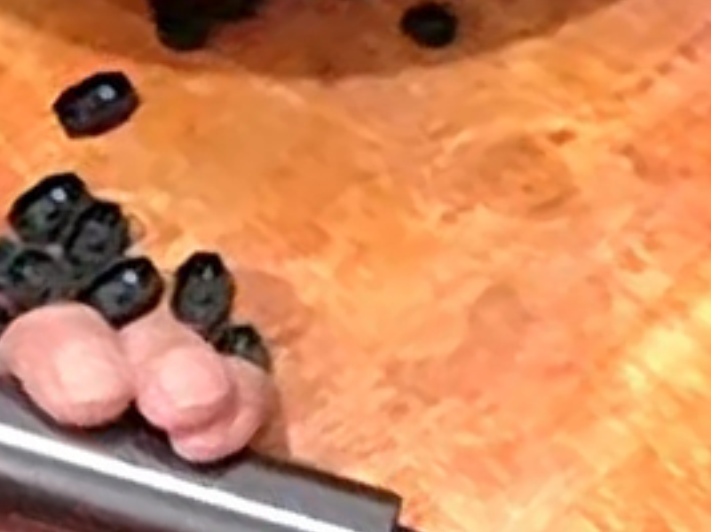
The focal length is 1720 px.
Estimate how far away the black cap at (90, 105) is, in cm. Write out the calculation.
Endpoints: (59, 124), (135, 86)
True size ≈ 2.4 cm
Size in the image = √((135 − 59)² + (124 − 86)²) = 85 px
Depth = focal length × true size ÷ size in the image = 1720 × 2.4 ÷ 85 = 48.6 cm
